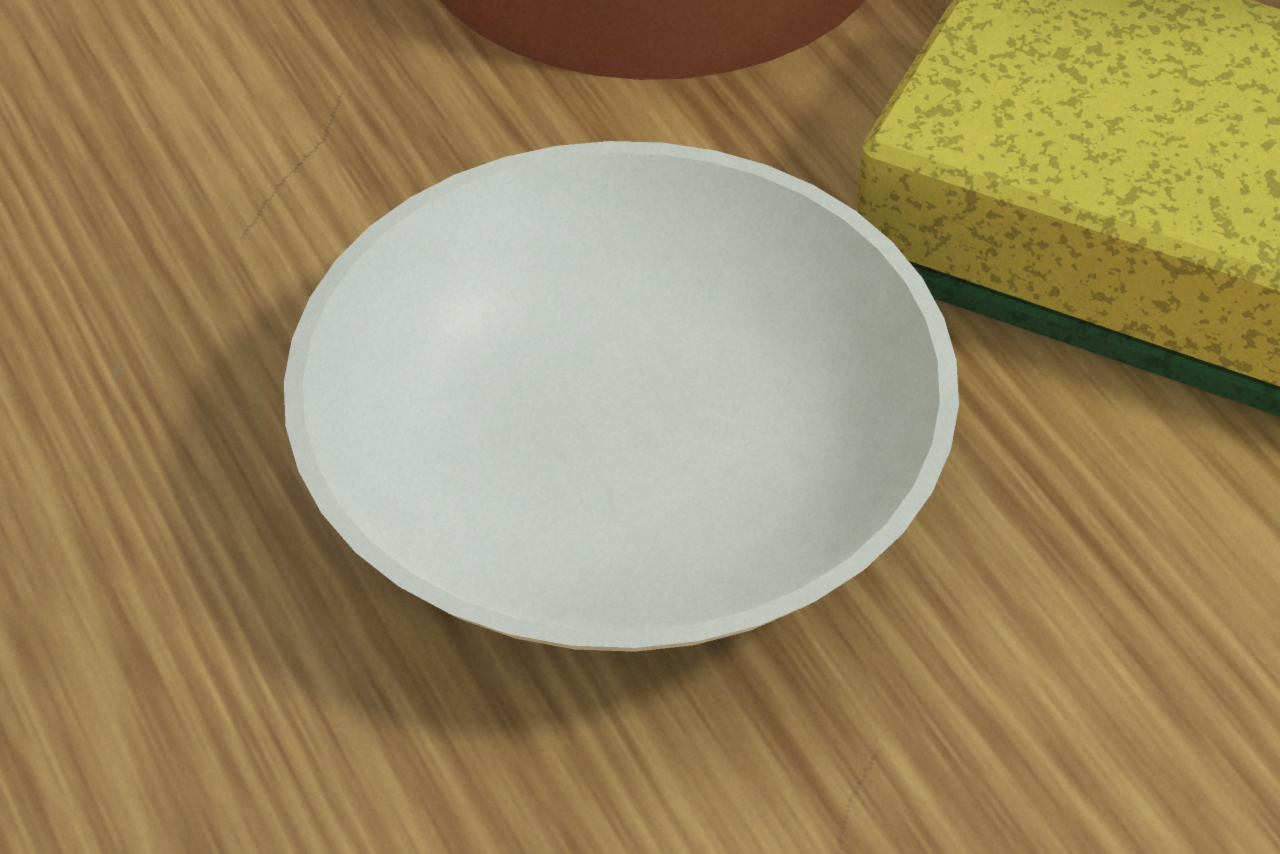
Estimate depth: the bowl at (621, 395). Answer in metres. Format: JSON -> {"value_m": 0.399}
how far away is the point at (966, 260) from the camera in this shot
Answer in metres. Format: JSON -> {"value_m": 0.407}
need distance the point at (1078, 222) to the bowl at (621, 395)
Answer in metres. Format: JSON -> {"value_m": 0.081}
